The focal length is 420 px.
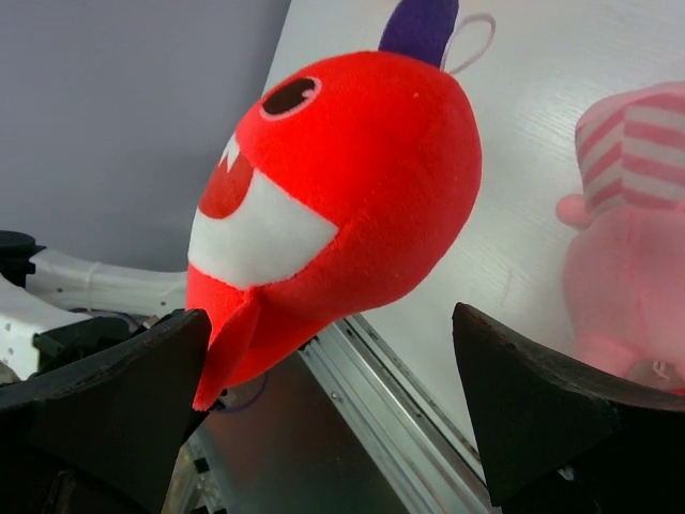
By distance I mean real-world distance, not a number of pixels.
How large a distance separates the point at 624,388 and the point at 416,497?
0.462 meters

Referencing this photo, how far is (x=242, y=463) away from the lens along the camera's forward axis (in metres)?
0.768

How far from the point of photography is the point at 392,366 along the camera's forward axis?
498 mm

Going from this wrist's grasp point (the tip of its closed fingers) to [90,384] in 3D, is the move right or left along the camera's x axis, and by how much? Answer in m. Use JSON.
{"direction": "left", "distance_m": 0.044}

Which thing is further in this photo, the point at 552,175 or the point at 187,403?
the point at 552,175

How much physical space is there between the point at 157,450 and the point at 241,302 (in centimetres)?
4.9

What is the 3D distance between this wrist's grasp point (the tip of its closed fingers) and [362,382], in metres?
0.409

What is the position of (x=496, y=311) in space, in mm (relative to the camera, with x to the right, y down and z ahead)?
(143, 48, 400)

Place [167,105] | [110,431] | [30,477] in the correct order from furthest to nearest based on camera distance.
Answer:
[167,105] → [110,431] → [30,477]

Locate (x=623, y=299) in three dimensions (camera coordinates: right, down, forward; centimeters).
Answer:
(17.0, 2.4, 25.6)

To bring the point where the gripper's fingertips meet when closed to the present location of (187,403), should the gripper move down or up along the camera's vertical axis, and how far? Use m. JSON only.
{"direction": "down", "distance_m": 0.024}

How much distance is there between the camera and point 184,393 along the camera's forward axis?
12.5cm

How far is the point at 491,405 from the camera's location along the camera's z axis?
0.358 ft

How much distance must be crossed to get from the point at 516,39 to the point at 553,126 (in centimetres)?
9.5

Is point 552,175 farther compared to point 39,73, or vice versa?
point 39,73

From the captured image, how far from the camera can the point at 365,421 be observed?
20.87 inches

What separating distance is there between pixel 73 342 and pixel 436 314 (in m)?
0.340

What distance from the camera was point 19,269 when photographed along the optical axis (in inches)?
19.01

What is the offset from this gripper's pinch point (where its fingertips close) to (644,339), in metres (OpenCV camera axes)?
(0.185, 0.029, 0.101)

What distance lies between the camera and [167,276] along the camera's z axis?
1.785 feet

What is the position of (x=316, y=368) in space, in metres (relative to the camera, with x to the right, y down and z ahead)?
(-0.040, 0.155, 0.604)

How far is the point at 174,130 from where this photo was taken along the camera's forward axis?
0.713 meters

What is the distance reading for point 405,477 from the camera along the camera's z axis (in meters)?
0.480

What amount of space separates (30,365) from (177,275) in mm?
205

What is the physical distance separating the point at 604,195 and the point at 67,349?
0.422 m

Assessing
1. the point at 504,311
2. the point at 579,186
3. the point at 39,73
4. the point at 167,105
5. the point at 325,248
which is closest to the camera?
the point at 325,248

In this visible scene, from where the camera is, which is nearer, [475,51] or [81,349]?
[81,349]
